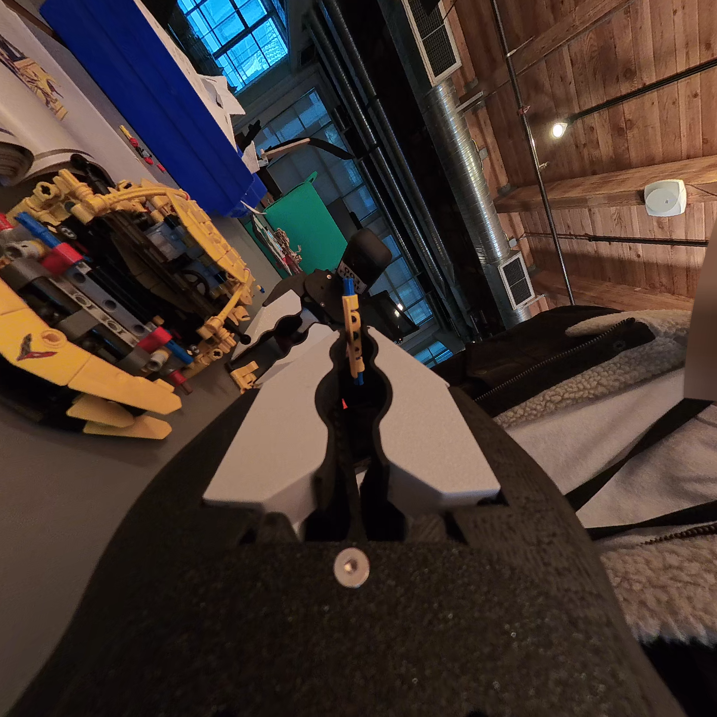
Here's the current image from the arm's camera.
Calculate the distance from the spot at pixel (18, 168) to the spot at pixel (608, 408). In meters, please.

0.475

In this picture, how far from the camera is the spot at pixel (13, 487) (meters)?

0.098

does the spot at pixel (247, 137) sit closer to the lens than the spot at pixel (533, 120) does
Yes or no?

yes

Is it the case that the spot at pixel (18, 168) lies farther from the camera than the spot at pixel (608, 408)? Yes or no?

no

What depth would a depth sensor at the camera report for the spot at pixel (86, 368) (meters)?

0.110

